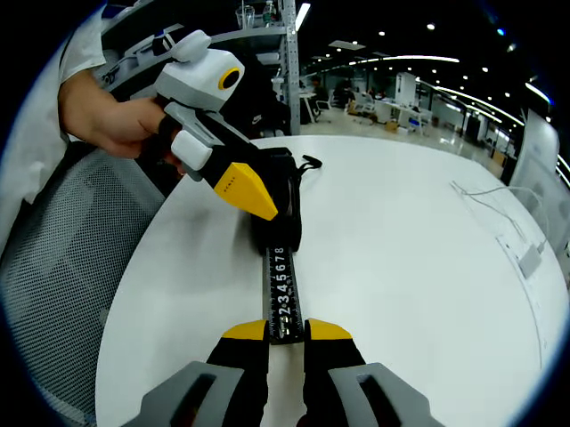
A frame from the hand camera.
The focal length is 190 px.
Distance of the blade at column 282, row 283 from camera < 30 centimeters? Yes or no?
Yes.
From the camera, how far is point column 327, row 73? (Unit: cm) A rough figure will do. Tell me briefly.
About 402 centimeters.
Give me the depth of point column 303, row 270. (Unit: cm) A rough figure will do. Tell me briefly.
Roughly 17 centimeters from the viewpoint.
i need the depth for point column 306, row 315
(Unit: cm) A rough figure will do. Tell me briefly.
I'd estimate 14 centimeters.
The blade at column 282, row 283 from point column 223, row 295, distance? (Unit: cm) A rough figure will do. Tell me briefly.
Roughly 6 centimeters.
